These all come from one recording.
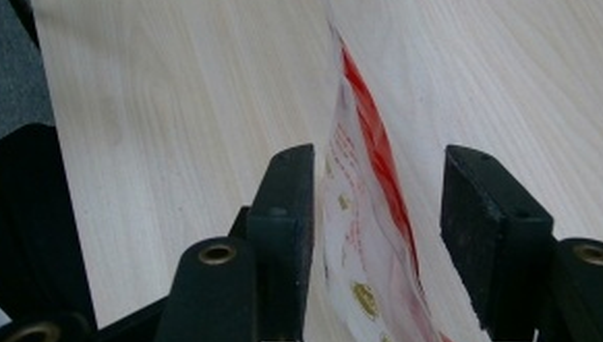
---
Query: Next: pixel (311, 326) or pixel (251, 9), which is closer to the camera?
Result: Pixel (311, 326) is closer.
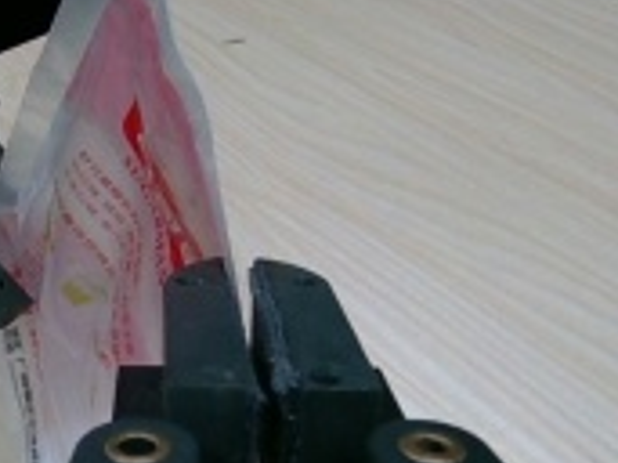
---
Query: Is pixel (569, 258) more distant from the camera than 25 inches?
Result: nope
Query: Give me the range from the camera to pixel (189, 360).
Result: It's about 3.1 inches away.
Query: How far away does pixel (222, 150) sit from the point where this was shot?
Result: Depth: 17.4 inches.
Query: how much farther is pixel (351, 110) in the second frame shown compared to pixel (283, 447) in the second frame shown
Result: 15.2 inches.
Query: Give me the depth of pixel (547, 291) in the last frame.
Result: Maybe 14.1 inches.
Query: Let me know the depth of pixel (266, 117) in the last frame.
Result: Maybe 18.2 inches.
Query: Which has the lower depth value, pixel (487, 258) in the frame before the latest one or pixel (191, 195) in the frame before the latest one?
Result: Pixel (487, 258) in the frame before the latest one is closer.
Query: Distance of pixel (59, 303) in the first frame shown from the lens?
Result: Estimated at 14.7 inches.
